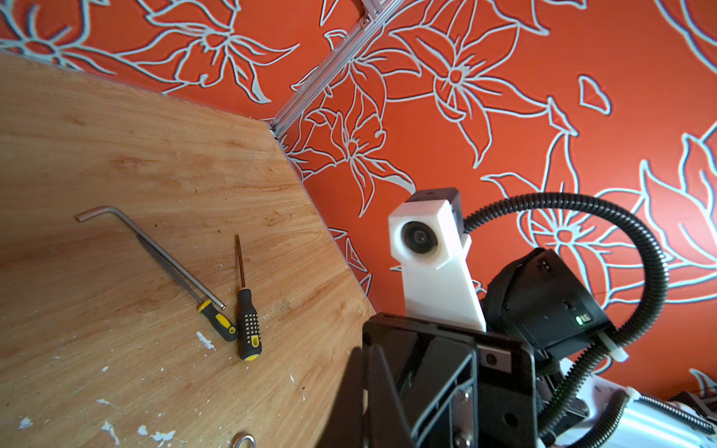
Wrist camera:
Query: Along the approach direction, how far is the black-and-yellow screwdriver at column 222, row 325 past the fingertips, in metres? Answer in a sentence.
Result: The black-and-yellow screwdriver at column 222, row 325 lies ahead of the gripper tips, along the gripper axis, by 0.177m.
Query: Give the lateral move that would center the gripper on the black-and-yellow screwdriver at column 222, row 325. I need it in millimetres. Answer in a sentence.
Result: The TCP must translate sideways to align with the black-and-yellow screwdriver at column 222, row 325, by 185mm left.
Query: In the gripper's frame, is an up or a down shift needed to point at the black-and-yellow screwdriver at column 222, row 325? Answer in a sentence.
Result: For pointing at the black-and-yellow screwdriver at column 222, row 325, the required vertical shift in the gripper's own frame is down.
